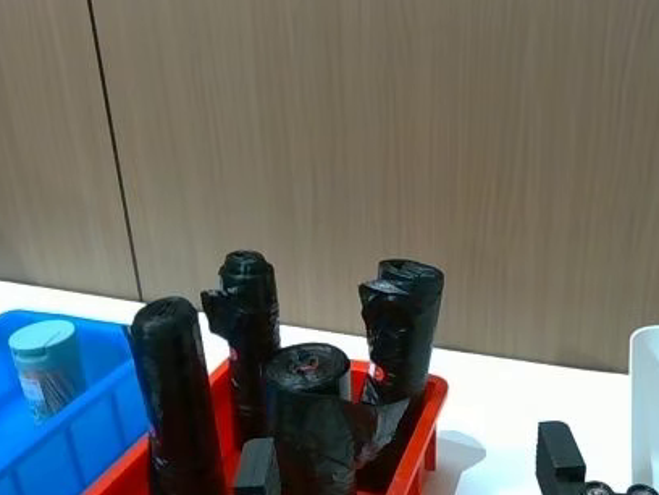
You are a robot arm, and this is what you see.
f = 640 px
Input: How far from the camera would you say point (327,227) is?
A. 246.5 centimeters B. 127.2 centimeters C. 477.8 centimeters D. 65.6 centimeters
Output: D
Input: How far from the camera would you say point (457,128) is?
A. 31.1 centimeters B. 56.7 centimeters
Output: B
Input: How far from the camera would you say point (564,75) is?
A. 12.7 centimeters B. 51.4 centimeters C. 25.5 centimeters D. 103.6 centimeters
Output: B
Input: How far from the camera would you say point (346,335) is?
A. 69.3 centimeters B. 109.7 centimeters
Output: A
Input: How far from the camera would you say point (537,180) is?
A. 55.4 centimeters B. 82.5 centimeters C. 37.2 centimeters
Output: A
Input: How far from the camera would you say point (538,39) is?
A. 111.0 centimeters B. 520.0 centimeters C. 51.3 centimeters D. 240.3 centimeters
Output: C
